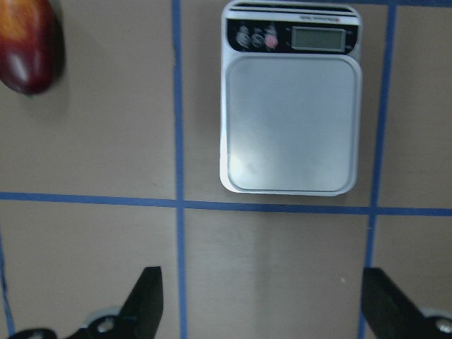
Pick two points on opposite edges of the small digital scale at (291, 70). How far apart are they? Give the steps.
True size ≈ 14.9 cm
Edge pixels: (221, 97), (360, 99)
Size in the image = sqrt((360 - 221)^2 + (99 - 97)^2) = 139 px
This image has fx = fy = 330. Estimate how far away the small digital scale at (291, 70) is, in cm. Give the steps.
Depth = focal length * true size / size in the image = 330 * 14.9 / 139 = 35.4 cm
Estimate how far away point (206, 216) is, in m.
0.42
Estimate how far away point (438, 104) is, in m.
0.39
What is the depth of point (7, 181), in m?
0.41
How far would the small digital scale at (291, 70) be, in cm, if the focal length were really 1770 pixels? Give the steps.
Depth = focal length * true size / size in the image = 1770 * 14.9 / 139 = 189.7 cm
